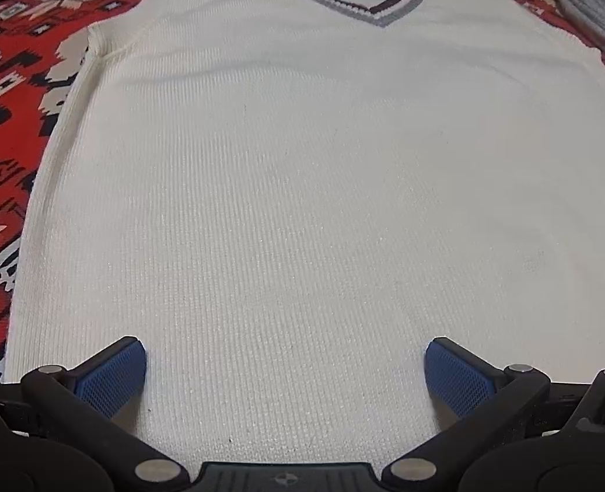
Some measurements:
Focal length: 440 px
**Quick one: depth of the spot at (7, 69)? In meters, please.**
0.264 m

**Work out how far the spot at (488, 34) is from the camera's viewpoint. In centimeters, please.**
29.8 cm

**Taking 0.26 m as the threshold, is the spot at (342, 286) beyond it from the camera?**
nope

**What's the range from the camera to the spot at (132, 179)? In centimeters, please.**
19.1 cm

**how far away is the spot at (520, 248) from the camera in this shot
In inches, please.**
7.0 in

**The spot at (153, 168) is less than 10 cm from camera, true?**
nope

